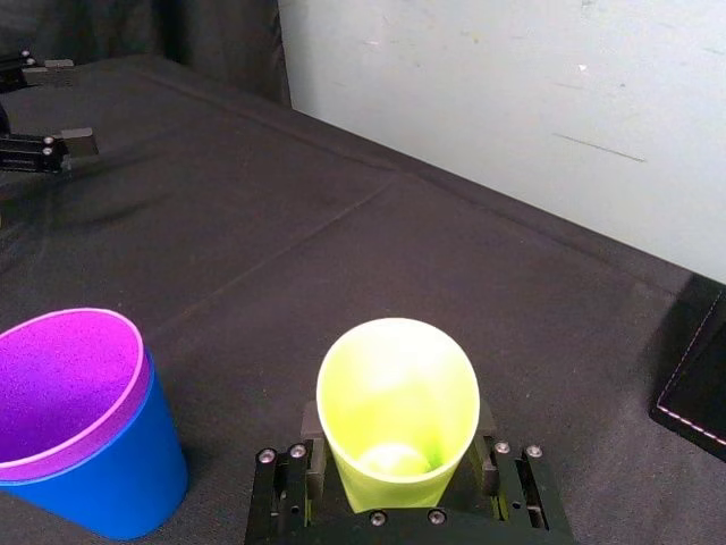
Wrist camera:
the yellow-green cup near column 398, row 399 depth: 7.6 in
the point at column 694, row 417 vs the point at column 220, row 176 nearer: the point at column 694, row 417
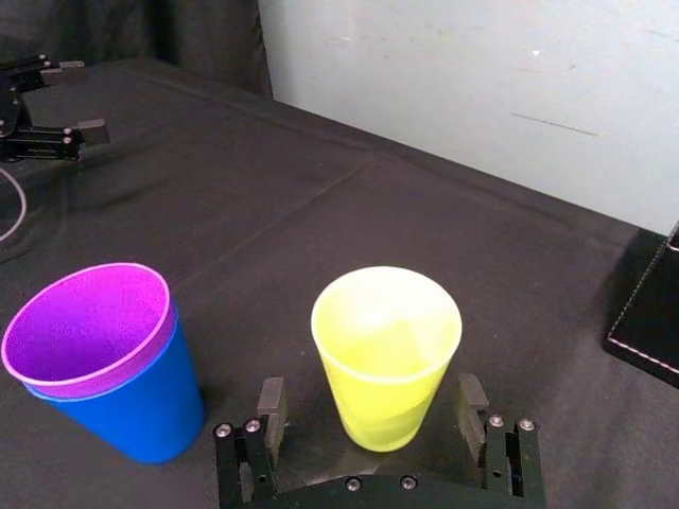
the yellow-green cup near column 387, row 355 depth: 8.7 in
the point at column 362, row 152 vs the point at column 161, row 444 nearer: the point at column 161, row 444
